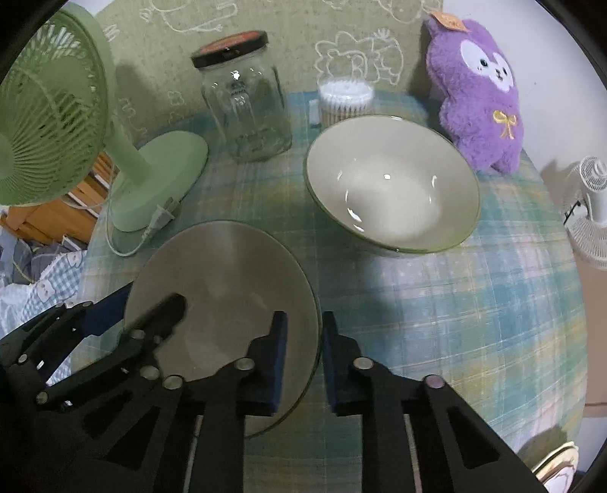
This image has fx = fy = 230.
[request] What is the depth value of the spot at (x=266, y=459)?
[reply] 13.2 centimeters
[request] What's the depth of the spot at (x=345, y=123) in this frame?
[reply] 15.9 centimeters
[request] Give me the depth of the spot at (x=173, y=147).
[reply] 25.5 centimeters
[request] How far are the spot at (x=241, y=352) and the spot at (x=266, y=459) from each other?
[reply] 9.5 centimeters
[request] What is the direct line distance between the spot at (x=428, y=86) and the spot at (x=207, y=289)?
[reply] 39.8 centimeters
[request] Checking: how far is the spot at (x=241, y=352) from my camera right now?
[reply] 15.4 centimeters
